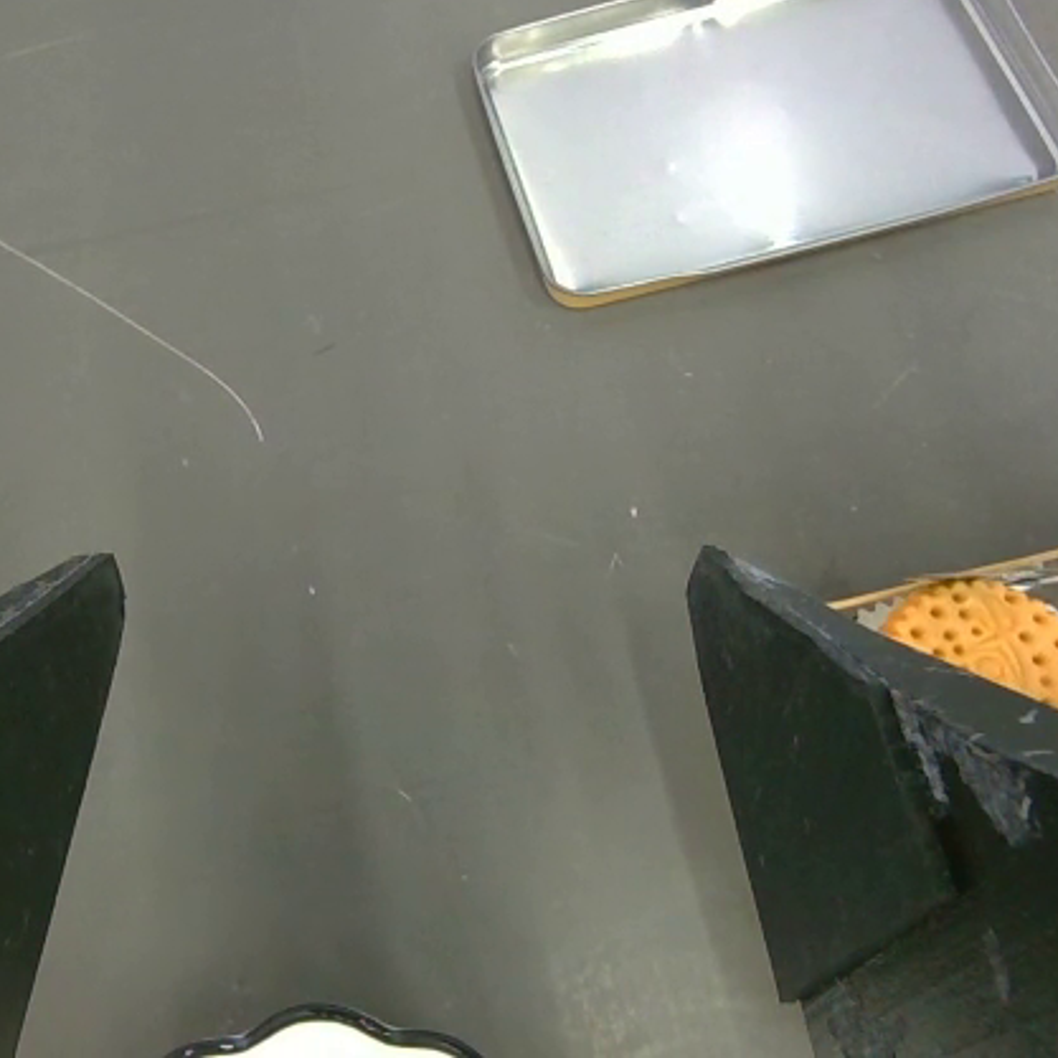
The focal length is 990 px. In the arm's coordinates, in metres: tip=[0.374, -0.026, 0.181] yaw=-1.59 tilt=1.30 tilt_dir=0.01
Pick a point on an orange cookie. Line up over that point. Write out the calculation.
Orange cookie: at (985, 627)
Going straight down, the gripper lands at: (463, 742)
Error right in the image: about 0.128 m
Error up in the image: about 0.015 m
Image right, in the arm's axes = (cos(yaw), sin(yaw)) = (cos(-1.59), sin(-1.59)) = (-0.019, -1.000)
Image up, in the arm's axes = (-sin(yaw), cos(yaw)) = (1.000, -0.019)
Move = error right * image right + error up * image up = 0.128 * (-0.019, -1.000) + 0.015 * (1.000, -0.019) = (0.013, -0.128) m
Goal = tip + move = (0.374, -0.026) + (0.013, -0.128) = (0.387, -0.154) m
Distance to move = sqrt(0.013^2 + (-0.128)^2) = 0.129 m
Lined up before moving (within 0.02 m)? 0.129 >= 0.02, so no
